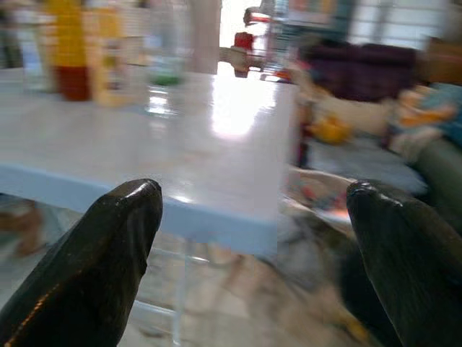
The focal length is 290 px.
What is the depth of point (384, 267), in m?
0.078
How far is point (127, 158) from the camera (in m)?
0.343
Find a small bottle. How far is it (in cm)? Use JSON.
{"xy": [167, 39], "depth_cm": 44.6}
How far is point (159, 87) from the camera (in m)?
0.476
